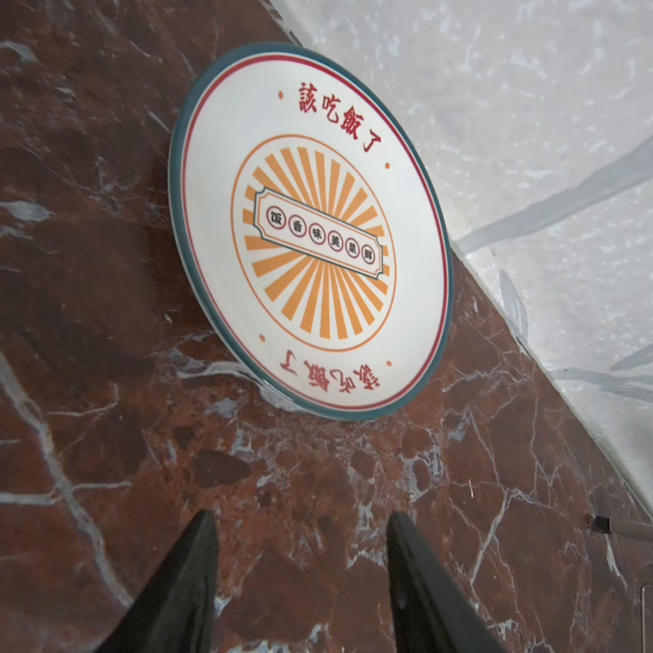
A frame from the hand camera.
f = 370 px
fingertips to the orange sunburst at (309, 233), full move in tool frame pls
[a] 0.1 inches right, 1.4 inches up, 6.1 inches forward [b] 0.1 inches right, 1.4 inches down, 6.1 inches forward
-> [a] 0.1 inches right, 1.4 inches up, 6.1 inches forward
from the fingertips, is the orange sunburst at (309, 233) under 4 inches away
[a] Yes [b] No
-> [b] No
